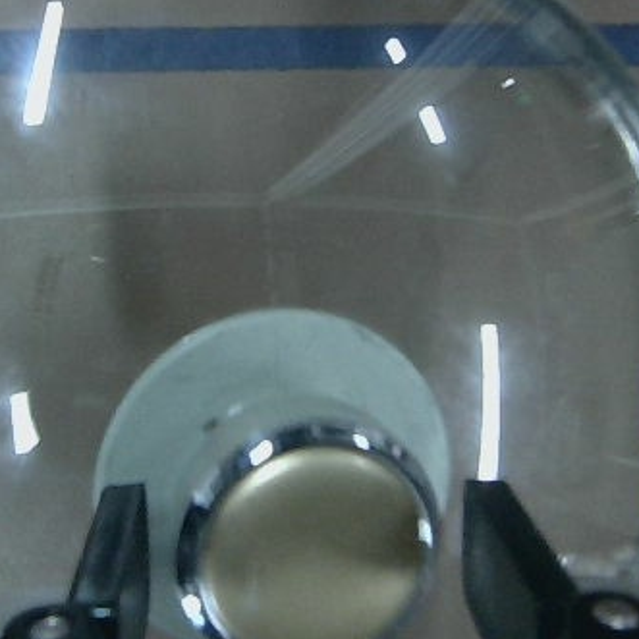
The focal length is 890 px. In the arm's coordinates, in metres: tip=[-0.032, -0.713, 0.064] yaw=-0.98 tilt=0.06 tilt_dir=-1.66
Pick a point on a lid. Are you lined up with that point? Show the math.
Lid: at (238, 197)
Going straight down, the gripper lands at: (302, 532)
Error right in the picture ≈ -0.008 m
Error up in the picture ≈ 0.052 m
Picture right, in the arm's axes = (cos(yaw), sin(yaw)) = (cos(-0.98), sin(-0.98)) = (0.557, -0.830)
Picture up, in the arm's axes = (-sin(yaw), cos(yaw)) = (0.830, 0.557)
Move = error right · picture right + error up · picture up = -0.008 · (0.557, -0.830) + 0.052 · (0.830, 0.557) = (0.039, 0.036) m
Target = tip + move = (-0.032, -0.713) + (0.039, 0.036) = (0.007, -0.677) m
Length of the move = √(0.039² + 0.036²) = 0.053 m
Lined up (within 0.02 m)? 0.053 ≥ 0.02, so no
